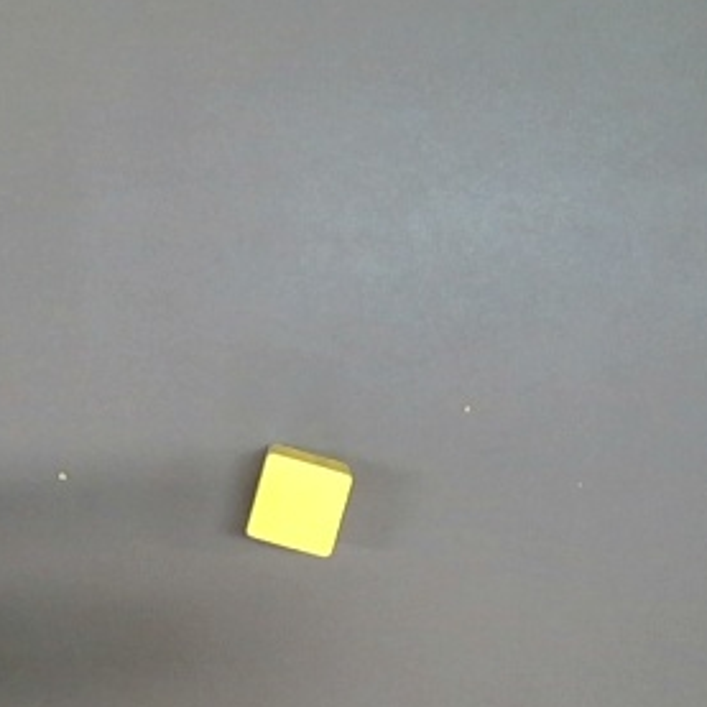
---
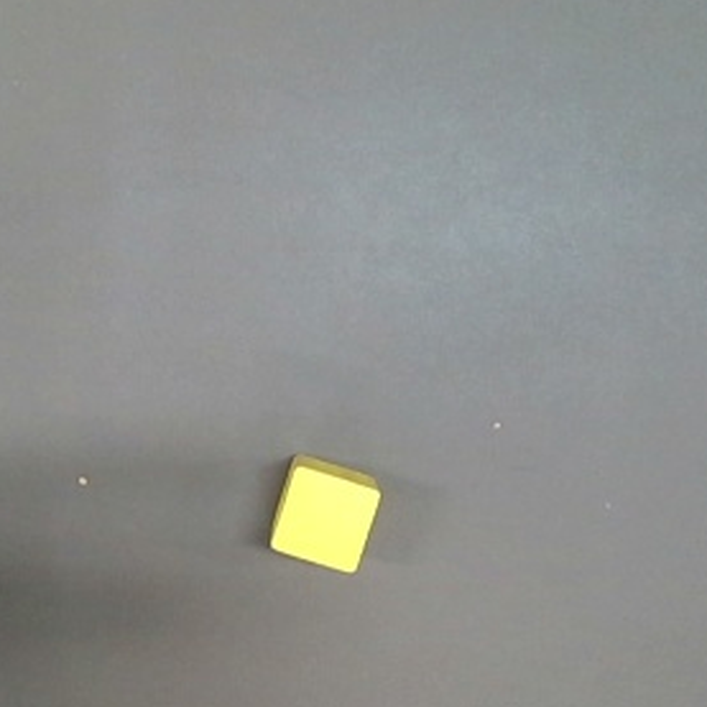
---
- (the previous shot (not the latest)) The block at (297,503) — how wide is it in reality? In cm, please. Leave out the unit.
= 5.3
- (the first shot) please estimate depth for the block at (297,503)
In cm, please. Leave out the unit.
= 56.0
